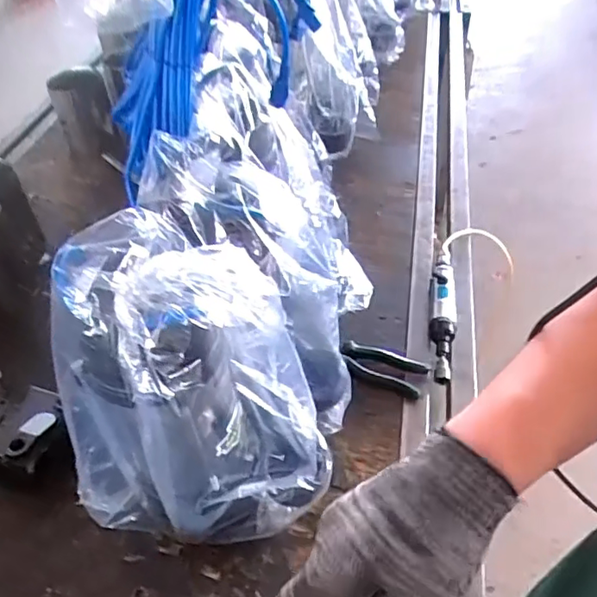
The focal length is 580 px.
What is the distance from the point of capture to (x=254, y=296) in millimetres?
494

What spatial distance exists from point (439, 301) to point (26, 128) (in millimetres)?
1113

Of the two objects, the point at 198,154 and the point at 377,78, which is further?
the point at 377,78

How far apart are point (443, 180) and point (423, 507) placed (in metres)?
2.112

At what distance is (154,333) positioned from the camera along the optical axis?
1.484ft

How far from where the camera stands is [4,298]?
0.970m

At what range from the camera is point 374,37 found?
1.645m

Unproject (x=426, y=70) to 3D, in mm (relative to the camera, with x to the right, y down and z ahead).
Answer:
(380, -678, 1712)

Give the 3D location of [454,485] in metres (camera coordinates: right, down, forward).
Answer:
(0.090, 0.108, 0.332)

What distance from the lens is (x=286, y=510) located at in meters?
0.651

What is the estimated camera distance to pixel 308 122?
1.130 meters

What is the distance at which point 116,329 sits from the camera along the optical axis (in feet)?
1.445

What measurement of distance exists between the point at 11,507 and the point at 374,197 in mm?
838

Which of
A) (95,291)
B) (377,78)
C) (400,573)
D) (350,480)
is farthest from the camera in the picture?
(377,78)

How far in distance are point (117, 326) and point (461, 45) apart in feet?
8.200

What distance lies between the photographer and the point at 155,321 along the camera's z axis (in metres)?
0.455

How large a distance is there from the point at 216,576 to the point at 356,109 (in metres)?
0.958

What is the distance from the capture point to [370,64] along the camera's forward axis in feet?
5.068

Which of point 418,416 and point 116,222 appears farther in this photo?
point 418,416

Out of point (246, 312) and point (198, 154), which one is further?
point (198, 154)

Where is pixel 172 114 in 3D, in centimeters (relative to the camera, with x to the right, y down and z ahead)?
(-13.7, -20.0, 62.5)

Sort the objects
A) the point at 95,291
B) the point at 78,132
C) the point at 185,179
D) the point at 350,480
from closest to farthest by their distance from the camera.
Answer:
the point at 95,291
the point at 185,179
the point at 350,480
the point at 78,132

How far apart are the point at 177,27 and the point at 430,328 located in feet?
1.832
